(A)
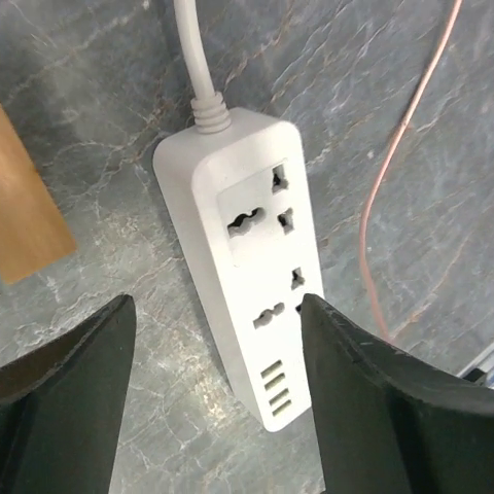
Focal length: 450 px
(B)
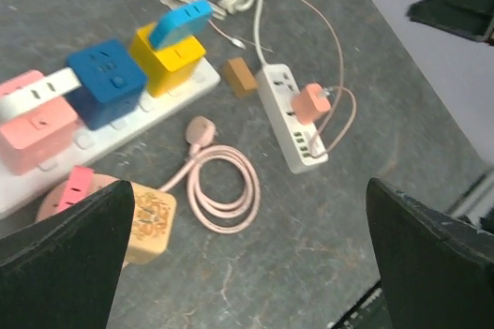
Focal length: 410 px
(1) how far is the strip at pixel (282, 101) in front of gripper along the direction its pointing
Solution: It's 32.0 cm.
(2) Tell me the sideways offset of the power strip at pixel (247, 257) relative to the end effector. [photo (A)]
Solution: Around 1.2 cm to the right.
